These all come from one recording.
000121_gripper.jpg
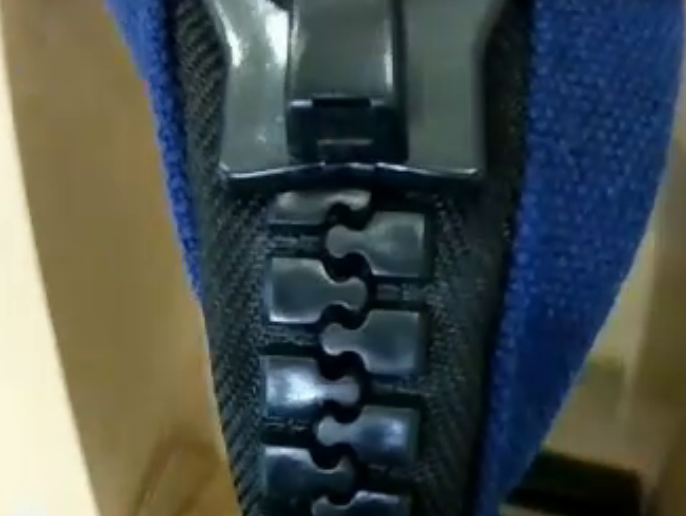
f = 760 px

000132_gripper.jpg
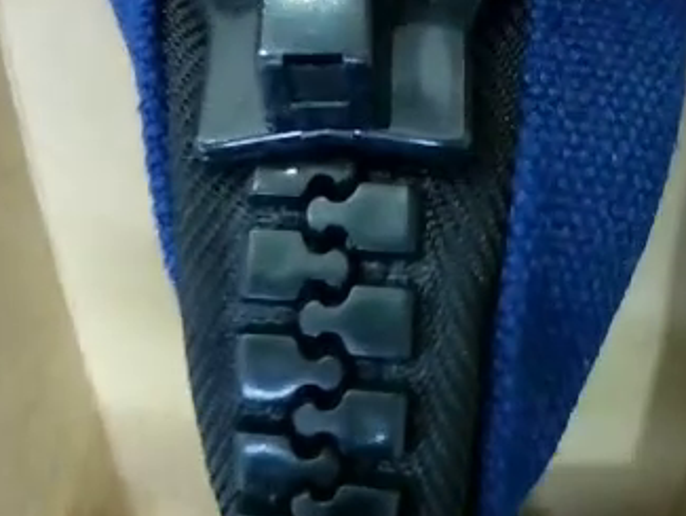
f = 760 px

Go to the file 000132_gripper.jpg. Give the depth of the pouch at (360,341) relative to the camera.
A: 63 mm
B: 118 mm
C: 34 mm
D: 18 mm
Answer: A
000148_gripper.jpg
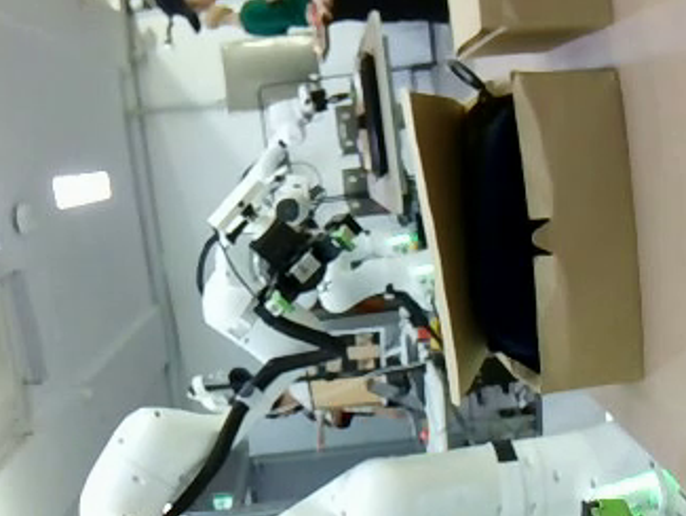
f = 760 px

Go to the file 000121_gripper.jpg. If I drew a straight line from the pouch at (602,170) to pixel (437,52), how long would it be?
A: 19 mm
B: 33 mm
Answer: A
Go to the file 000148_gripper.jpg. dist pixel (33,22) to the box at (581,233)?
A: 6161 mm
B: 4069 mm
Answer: B
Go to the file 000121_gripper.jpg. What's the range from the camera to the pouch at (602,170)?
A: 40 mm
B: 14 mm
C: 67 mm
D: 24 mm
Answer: C
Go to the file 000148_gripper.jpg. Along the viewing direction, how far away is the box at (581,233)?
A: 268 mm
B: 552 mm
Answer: B
